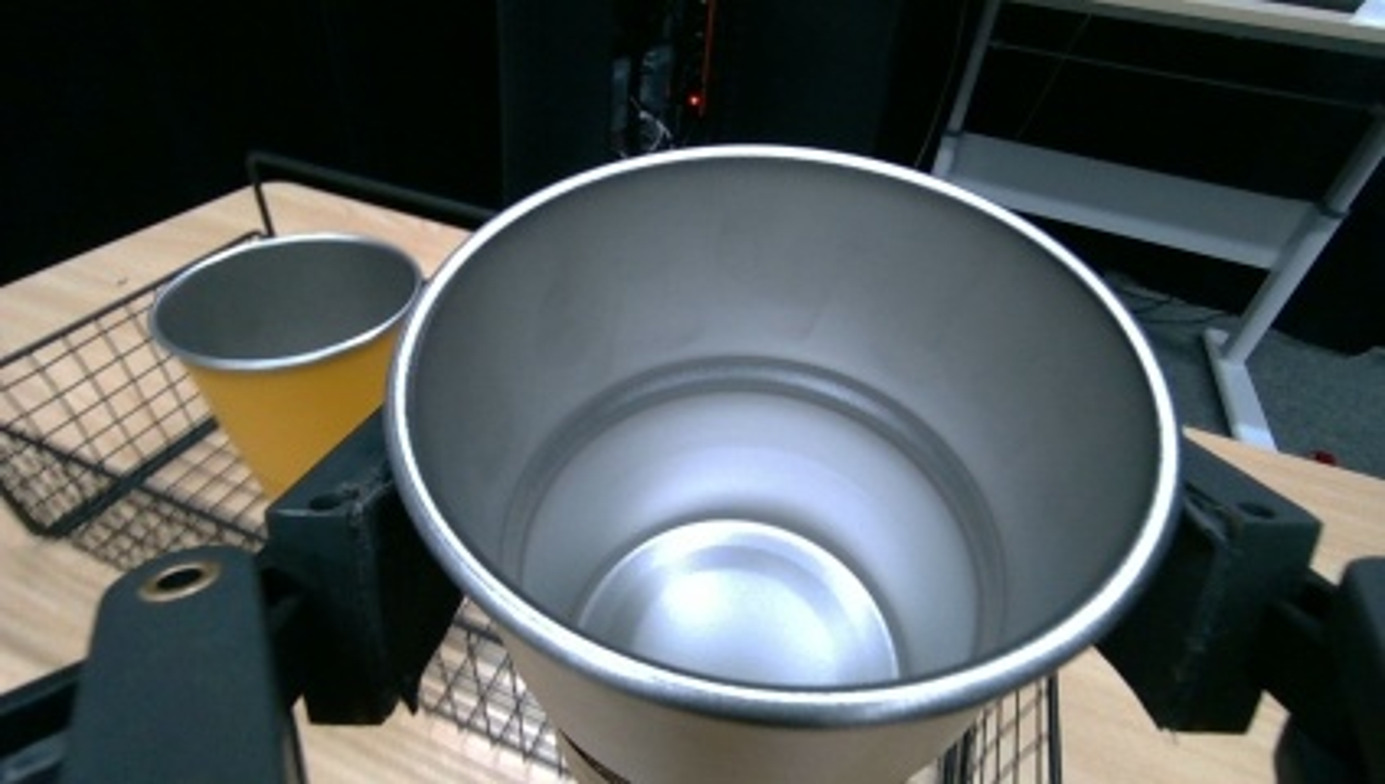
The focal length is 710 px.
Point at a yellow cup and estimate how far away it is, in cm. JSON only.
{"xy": [276, 318], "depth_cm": 28.0}
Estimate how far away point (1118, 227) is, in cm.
152.7
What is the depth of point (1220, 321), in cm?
173.4
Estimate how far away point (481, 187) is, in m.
1.641
